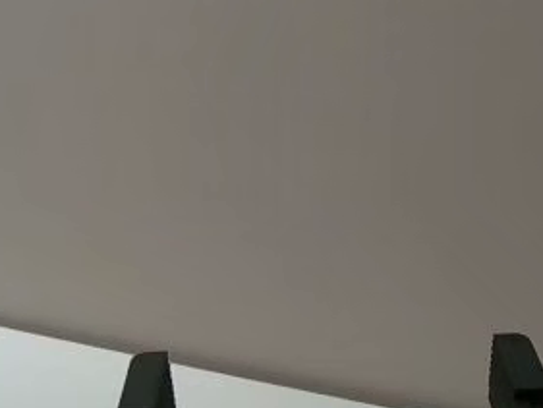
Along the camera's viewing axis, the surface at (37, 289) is 22in out.
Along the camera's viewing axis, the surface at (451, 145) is 16in out.
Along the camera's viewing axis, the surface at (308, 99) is 17in out.
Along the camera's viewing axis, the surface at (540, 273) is 16in out.
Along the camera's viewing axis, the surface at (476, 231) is 16in out.
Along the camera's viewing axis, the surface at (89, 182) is 20in out.
